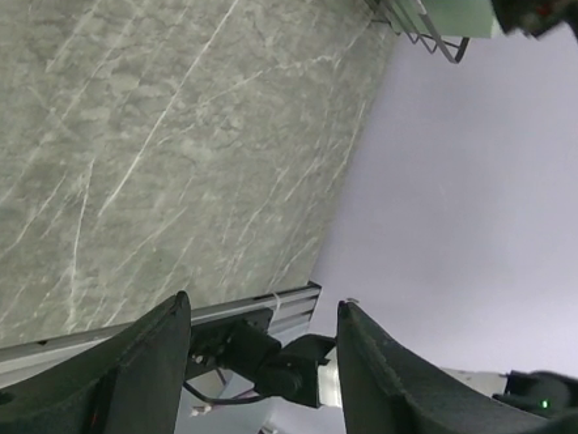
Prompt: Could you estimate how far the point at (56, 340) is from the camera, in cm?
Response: Close to 40.4cm.

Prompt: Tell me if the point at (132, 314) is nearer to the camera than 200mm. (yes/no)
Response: No

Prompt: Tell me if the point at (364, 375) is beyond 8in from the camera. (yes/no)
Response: No

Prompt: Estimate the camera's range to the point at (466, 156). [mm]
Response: Estimated at 822mm.

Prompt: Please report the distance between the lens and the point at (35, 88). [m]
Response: Close to 0.315m.

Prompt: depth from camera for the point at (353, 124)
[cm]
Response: It's roughly 78.4cm from the lens.

